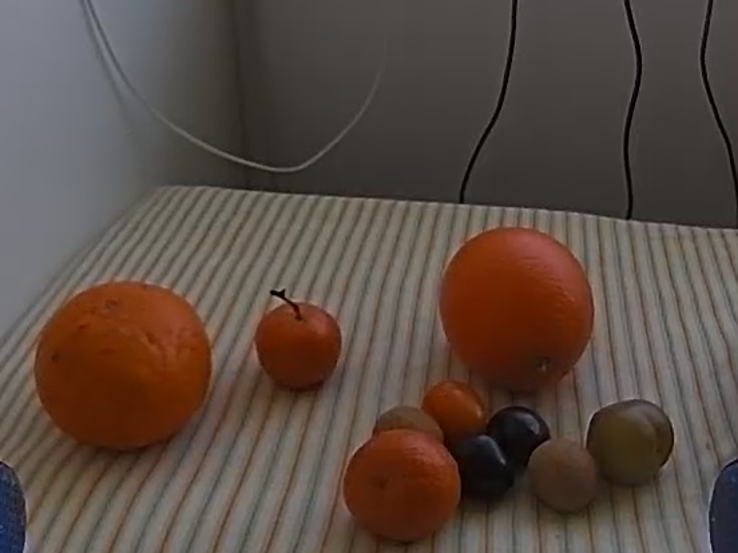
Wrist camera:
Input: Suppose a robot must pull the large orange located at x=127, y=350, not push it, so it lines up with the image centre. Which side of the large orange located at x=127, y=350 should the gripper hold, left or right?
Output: Right
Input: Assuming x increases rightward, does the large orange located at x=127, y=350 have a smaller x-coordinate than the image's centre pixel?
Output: Yes
